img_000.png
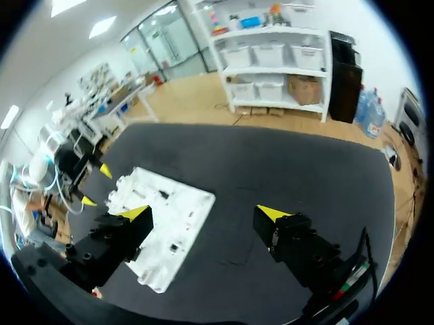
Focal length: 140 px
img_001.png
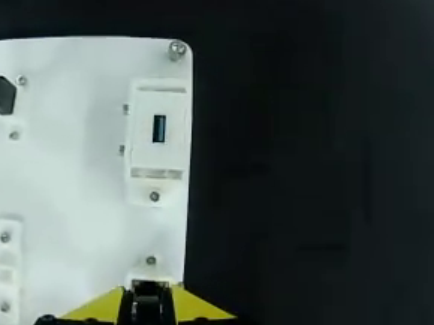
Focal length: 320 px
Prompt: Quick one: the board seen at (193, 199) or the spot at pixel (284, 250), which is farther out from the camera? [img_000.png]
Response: the board seen at (193, 199)

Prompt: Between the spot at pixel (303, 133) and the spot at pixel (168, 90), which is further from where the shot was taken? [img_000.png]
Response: the spot at pixel (168, 90)

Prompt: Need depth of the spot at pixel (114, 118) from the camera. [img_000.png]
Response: about 137.4 cm

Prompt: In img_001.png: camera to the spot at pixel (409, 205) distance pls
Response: about 19.3 cm

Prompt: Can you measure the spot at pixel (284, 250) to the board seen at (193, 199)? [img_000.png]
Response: about 25.8 cm

